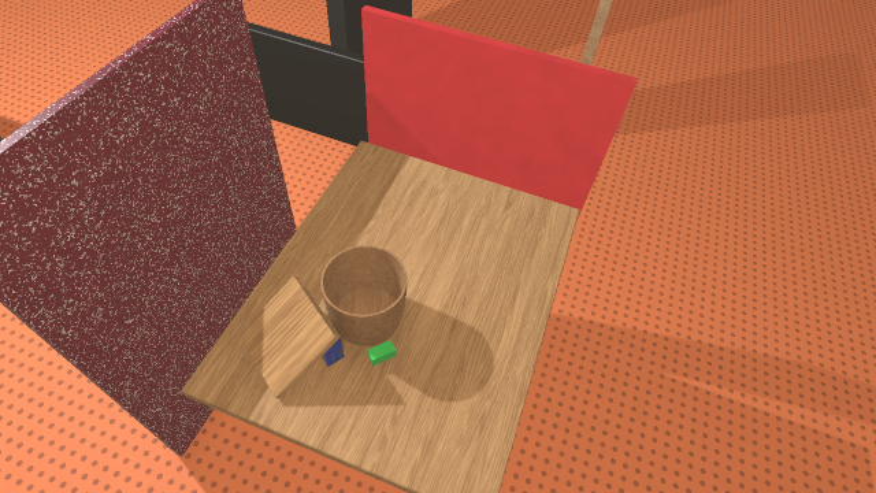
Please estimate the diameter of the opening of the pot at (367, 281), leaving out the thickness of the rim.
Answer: 143 millimetres.
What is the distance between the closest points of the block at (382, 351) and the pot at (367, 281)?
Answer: 10 millimetres.
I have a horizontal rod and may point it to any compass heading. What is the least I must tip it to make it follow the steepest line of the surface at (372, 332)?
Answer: 86°.
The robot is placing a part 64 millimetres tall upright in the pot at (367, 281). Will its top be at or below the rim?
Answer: Yes.
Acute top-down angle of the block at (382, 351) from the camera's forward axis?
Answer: 57°.
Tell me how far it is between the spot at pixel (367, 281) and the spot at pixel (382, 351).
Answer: 158 millimetres.
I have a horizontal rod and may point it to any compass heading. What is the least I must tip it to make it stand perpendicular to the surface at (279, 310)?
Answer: 55°.
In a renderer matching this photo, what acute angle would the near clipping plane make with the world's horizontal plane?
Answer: 37°.
